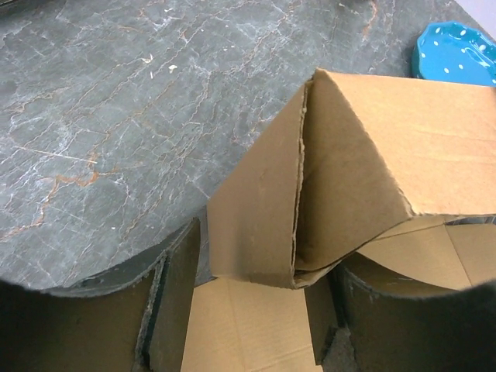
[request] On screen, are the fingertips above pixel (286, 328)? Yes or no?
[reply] Yes
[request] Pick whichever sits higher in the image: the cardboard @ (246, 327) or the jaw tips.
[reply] The jaw tips
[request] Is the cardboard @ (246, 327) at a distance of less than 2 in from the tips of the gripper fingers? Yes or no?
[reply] No
